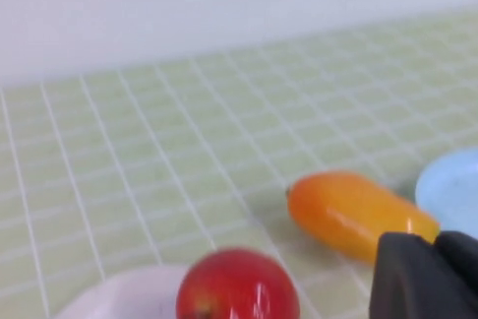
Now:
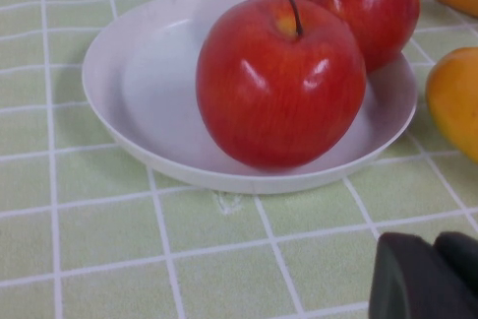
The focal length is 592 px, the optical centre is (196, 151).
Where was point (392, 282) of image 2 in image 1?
on the gripper
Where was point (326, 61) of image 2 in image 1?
out of view
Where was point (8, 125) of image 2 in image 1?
out of view
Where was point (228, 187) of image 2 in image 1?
out of view
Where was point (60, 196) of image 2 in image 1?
out of view
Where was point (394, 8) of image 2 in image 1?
out of view
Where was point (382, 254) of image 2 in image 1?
on the gripper
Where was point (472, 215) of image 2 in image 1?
out of view
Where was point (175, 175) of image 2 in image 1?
out of view
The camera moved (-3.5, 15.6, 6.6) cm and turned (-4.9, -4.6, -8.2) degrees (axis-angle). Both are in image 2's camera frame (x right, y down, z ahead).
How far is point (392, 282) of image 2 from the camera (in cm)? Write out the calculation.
Same point in image 1: it moves with the camera, so can't triangulate
Depth ≈ 9.9 cm
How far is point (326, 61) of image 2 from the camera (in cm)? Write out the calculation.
Same point in image 1: out of view, so can't triangulate
Depth ≈ 25.6 cm
